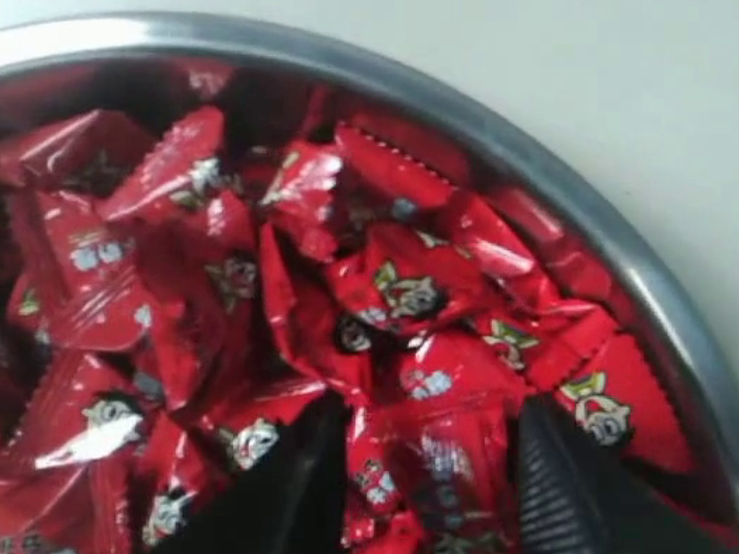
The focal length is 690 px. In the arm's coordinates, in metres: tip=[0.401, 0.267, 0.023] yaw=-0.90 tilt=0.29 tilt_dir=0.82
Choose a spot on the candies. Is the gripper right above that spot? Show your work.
Candies: at (399, 293)
Spot straight below the gripper: (437, 412)
Error right in the image ≈ -0.008 m
Error up in the image ≈ 0.025 m
Image right, in the arm's axes = (cos(yaw), sin(yaw)) = (cos(-0.90), sin(-0.90)) = (0.622, -0.783)
Image up, in the arm's axes = (-sin(yaw), cos(yaw)) = (0.783, 0.622)
Move = error right × image right + error up × image up = -0.008 × (0.622, -0.783) + 0.025 × (0.783, 0.622) = (0.015, 0.022) m
Target = tip + move = (0.401, 0.267) + (0.015, 0.022) = (0.416, 0.289) m
Distance to move = √(0.015² + 0.022²) = 0.027 m
Lined up (within 0.02 m)? 0.027 ≥ 0.02, so no
